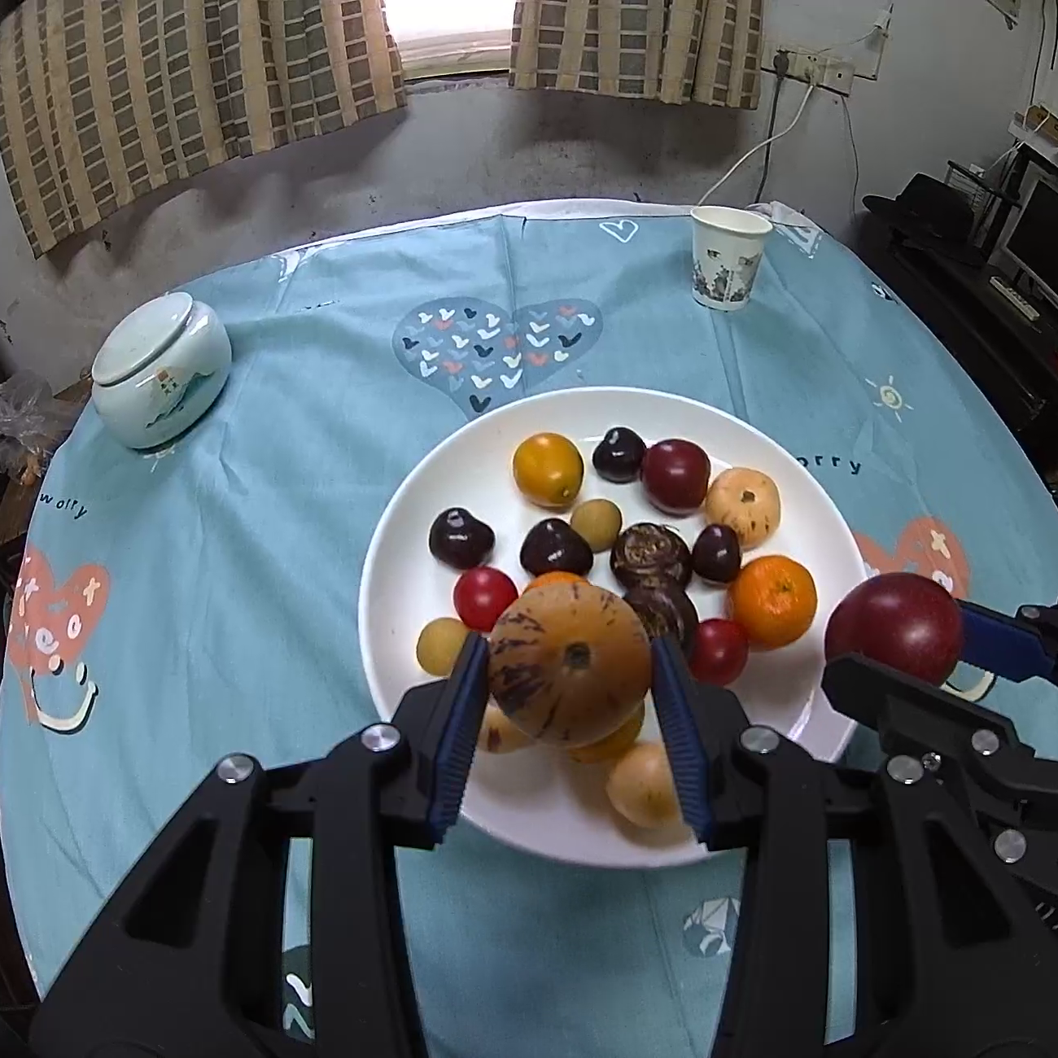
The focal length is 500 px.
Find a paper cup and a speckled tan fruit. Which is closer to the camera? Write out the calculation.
Paper cup: pixel (728, 237), depth ≈ 34.5 cm
Speckled tan fruit: pixel (570, 648), depth ≈ 11.0 cm
Comparison: 11.0 < 34.5
Closer: speckled tan fruit
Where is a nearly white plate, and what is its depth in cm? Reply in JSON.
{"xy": [529, 798], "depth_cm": 19.0}
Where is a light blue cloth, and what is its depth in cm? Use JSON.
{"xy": [226, 541], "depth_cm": 26.2}
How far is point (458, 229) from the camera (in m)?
0.464
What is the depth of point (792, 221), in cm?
50.8
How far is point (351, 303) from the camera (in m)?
0.391
